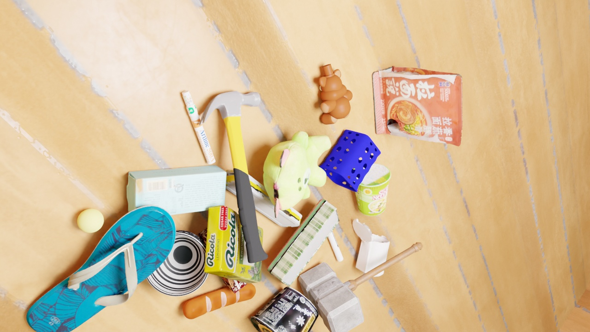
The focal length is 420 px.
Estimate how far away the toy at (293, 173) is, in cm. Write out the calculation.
Edge pixels: (328, 137), (275, 216)
Physical span ≈ 19.5 cm
Apparent span = √((328 - 275)² + (216 - 137)²) = 95 px
Depth = focal length × physical span / apparent span = 420 × 19.5 / 95 = 86.2 cm
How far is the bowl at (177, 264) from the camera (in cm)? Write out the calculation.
Edge pixels: (198, 235), (162, 293)
Physical span ≈ 12.8 cm
Apparent span = √((198 - 162)² + (293 - 235)²) = 68 px
Depth = focal length × physical span / apparent span = 420 × 12.8 / 68 = 79.1 cm
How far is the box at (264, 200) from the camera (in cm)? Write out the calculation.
Edge pixels: (226, 174), (299, 225)
Physical span ≈ 18.7 cm
Apparent span = √((299 - 226)² + (225 - 174)²) = 89 px
Depth = focal length × physical span / apparent span = 420 × 18.7 / 89 = 88.2 cm
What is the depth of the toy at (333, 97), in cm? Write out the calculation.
Edge pixels: (330, 64), (332, 124)
Physical span ≈ 13.2 cm
Apparent span = √((332 - 330)² + (124 - 64)²) = 60 px
Depth = focal length × physical span / apparent span = 420 × 13.2 / 60 = 92.4 cm
